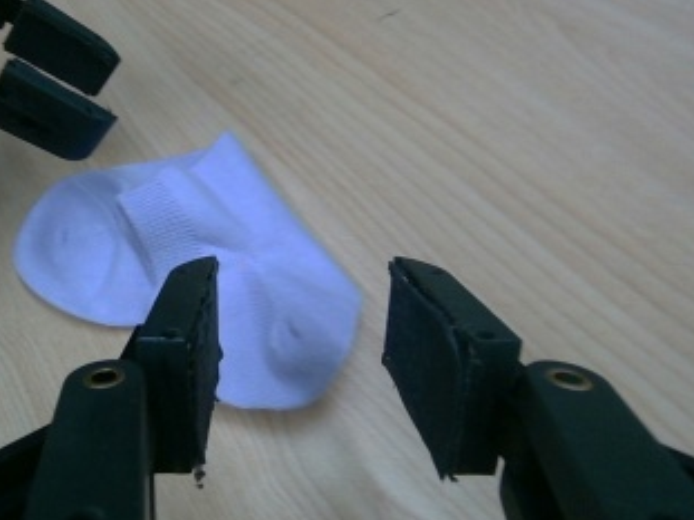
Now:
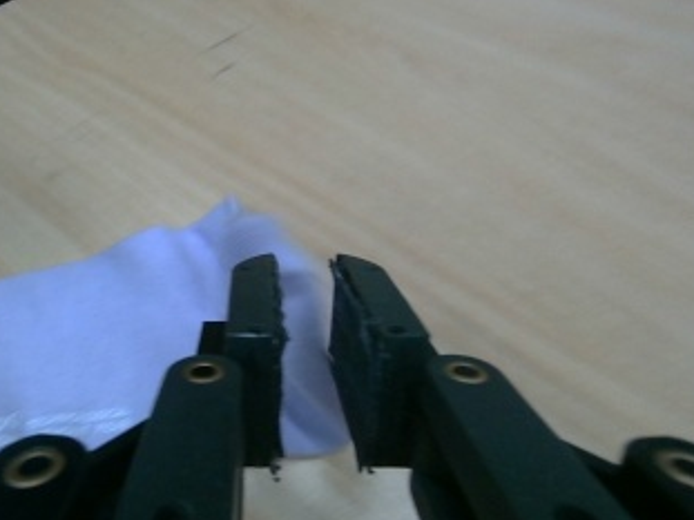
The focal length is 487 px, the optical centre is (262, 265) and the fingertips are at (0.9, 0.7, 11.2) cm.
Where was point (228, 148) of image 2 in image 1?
[390, 82]
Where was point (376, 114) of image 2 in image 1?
[527, 73]
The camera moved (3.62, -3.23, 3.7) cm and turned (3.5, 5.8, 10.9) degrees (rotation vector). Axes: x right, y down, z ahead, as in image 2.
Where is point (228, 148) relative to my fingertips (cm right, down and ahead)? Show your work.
Match in image 1: (390, 82)
Lens distortion: small
With the camera's turn undone = (390, 82) rotated by (-3.5, -5.8, -10.9) degrees = (304, 103)
Shift in x = 304 − 228 = 76 px
Pixels from centre = 304 − 262 = 42 px
Depth = (focal length × move right − pixels from centre × move ahead) ÷ shift = (487 × 3.62 − 42 × 3.7) ÷ 76 = (1762.94 − 155.4) ÷ 76 = 1607.54 ÷ 76 = 21.2 cm
Right of the camera = (x − centre x) × depth ÷ focal length = (228 − 262) × 21.2 ÷ 487 = -1.5 cm
Down from the camera = (y − centre y) × depth ÷ focal length = (148 − 265) × 21.2 ÷ 487 = -5.1 cm
Offset = (right, down, depth) − fingertips = (-1.5, -5.1, 21.2) − (0.9, 0.7, 11.2) = (-2.4, -5.8, 10.0) cm
Would closing now pinch that exact spot? no
